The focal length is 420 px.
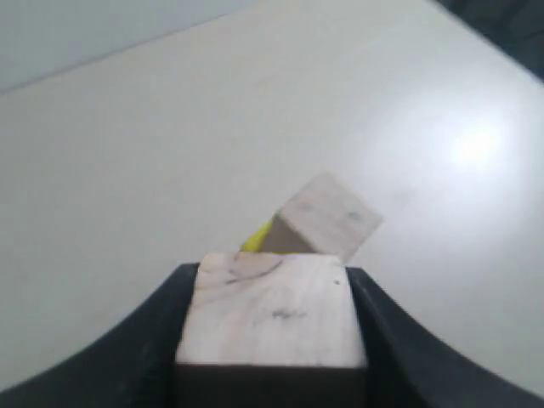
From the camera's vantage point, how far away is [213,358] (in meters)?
0.073

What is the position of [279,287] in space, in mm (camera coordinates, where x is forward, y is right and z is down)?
(100, 2, 24)

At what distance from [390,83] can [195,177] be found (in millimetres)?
390

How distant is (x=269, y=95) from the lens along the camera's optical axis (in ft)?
1.971

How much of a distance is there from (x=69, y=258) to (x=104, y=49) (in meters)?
0.280

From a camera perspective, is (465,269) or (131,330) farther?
(465,269)

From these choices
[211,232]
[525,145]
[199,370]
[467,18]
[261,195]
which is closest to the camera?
[199,370]

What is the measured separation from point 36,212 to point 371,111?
46.8 centimetres

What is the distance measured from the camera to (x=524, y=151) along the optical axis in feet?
2.256

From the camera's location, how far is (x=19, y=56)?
1.470ft

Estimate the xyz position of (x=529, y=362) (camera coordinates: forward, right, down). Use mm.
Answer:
(459, 282, 193)

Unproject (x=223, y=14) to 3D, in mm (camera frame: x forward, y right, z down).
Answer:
(687, -77, -278)

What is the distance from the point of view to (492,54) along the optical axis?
0.852 m

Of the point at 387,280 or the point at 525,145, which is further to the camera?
the point at 525,145

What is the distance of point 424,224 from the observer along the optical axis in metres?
0.538

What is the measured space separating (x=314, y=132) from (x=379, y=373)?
0.519 meters

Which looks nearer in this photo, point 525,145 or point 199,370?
point 199,370

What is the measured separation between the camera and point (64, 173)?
443mm

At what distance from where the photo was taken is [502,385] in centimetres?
6.5

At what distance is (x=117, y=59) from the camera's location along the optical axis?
56.4cm

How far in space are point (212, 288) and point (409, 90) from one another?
675 mm

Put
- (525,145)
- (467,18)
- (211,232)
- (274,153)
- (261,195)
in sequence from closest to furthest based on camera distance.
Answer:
1. (211,232)
2. (261,195)
3. (274,153)
4. (525,145)
5. (467,18)

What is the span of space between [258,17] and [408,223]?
42.3 cm
